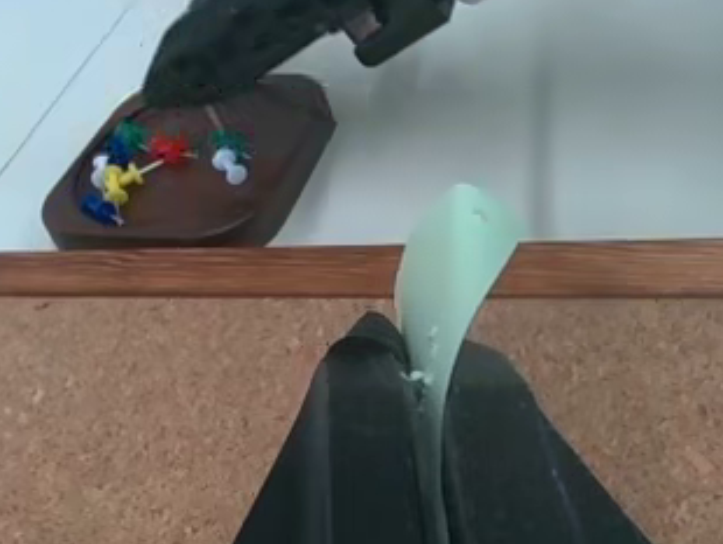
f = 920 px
Looking at this photo, what's the depth of the point at (710, 470)?
Answer: 7.2 in.
At what distance from the camera does the point at (222, 300) appear?
Answer: 10.2 in.
From where this photo was taken, how far away is the pale green paper note at (455, 253)?
Answer: 3.7 in.
Which is nearer to us in this shot, the point at (532, 300) or the point at (381, 528)?
Answer: The point at (381, 528).
In terms of distance to the camera, which is greater: the point at (173, 192) or the point at (47, 372)?
Answer: The point at (173, 192).
Depth estimate for the point at (402, 325), please.
Answer: 3.7 in.
Between the point at (532, 300) and the pale green paper note at (455, 253), what's the distance?
Answer: 5.4 in.
